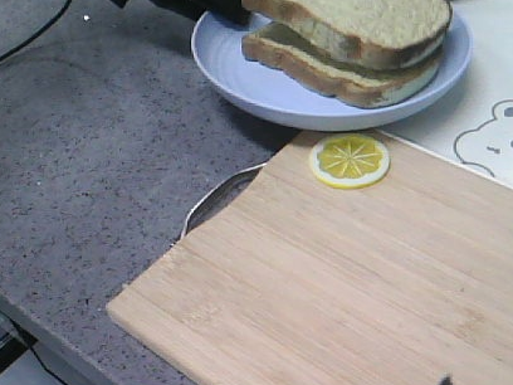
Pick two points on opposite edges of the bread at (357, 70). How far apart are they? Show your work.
Real size ≈ 15.4 cm
Endpoints: (243, 53), (428, 82)
Apparent size = √((428 − 243)² + (82 − 53)²) = 187 px
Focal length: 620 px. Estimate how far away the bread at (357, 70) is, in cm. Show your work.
Depth = focal length × real size / apparent size = 620 × 15.4 / 187 = 51.1 cm
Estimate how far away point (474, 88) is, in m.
0.519
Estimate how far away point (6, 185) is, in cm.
47.6
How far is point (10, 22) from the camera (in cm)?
61.7
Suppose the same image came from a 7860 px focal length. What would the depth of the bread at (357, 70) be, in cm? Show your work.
Depth = focal length × real size / apparent size = 7860 × 15.4 / 187 = 647.3 cm
